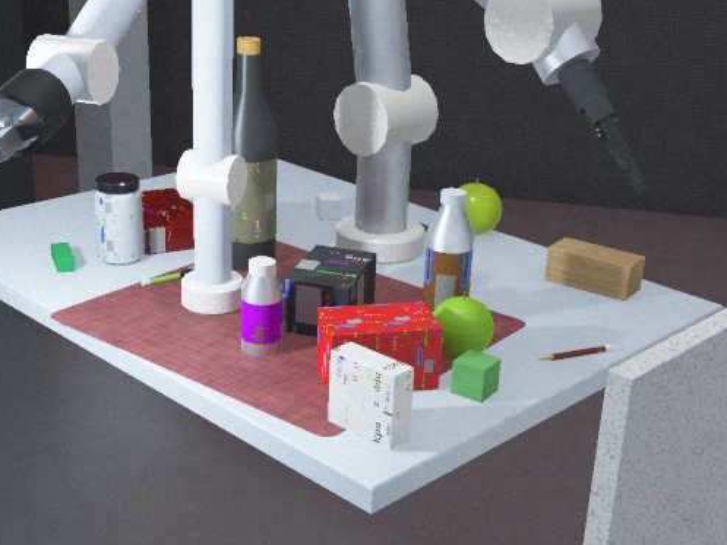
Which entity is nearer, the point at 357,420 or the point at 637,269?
the point at 357,420

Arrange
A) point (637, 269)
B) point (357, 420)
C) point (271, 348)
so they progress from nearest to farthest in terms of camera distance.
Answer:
point (357, 420) → point (271, 348) → point (637, 269)

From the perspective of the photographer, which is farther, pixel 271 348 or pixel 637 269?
pixel 637 269

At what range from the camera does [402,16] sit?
150.2cm

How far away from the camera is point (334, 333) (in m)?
1.168

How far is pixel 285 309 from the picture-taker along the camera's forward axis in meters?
1.330

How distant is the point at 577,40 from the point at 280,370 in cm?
51.0

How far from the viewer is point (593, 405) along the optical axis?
107.29 inches

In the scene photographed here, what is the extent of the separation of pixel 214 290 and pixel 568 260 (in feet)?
1.561

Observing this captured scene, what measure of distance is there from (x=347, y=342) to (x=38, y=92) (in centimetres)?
39.6

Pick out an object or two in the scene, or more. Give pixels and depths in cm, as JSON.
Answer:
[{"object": "jar", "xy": [119, 218], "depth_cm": 148.9}, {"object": "box", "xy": [370, 395], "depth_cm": 109.3}, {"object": "block", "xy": [594, 268], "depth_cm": 149.0}]

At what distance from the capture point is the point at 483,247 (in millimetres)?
1648

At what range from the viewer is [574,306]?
1.457m

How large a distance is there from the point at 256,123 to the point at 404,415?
0.518 metres

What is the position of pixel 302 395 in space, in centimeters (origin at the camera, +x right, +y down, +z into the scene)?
(-6.5, 13.0, 119.4)

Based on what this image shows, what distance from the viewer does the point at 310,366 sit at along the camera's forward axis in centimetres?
126.0

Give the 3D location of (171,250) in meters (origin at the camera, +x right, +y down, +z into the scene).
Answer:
(-0.266, -0.030, 1.575)

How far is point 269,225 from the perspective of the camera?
1513mm
